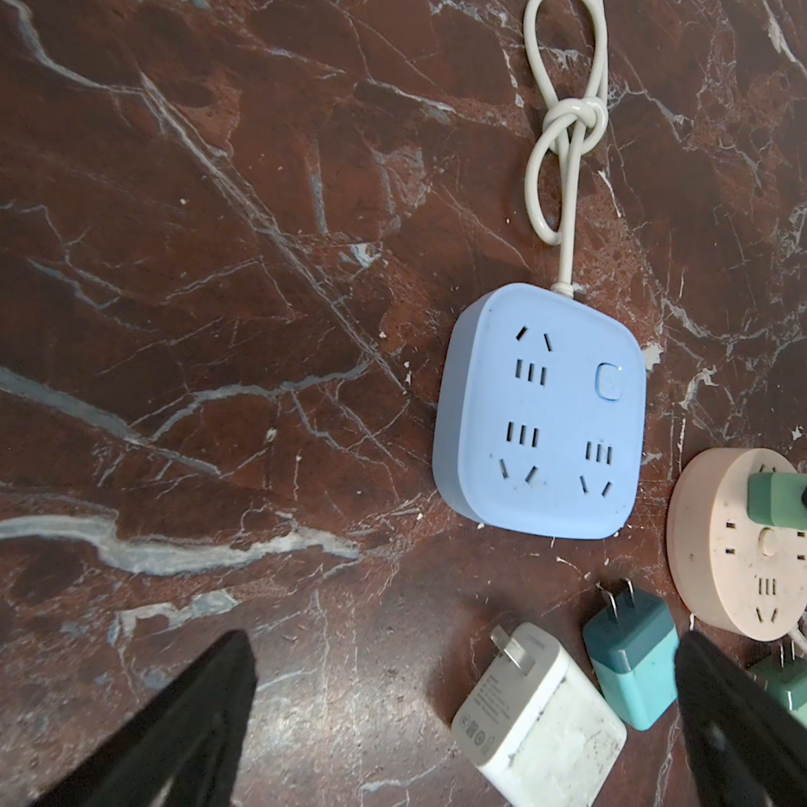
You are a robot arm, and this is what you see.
What's the fingertip-to-target distance if the target is the round power strip at (742, 567)? Roughly is fine.
9 inches.
Along the gripper frame's vertical axis, how far is the plug at (540, 732) from where the gripper points? Roughly is fine.
Down by 4 inches.
Does reaching the plug at (540, 732) mean moving the hand left or right?
Right.
Identify the one nearer the gripper fingertips: the teal charger or the blue square power strip at (540, 418).
The blue square power strip.
How much distance separates the camera from the plug at (540, 732)? Roughly is fine.
7 inches.
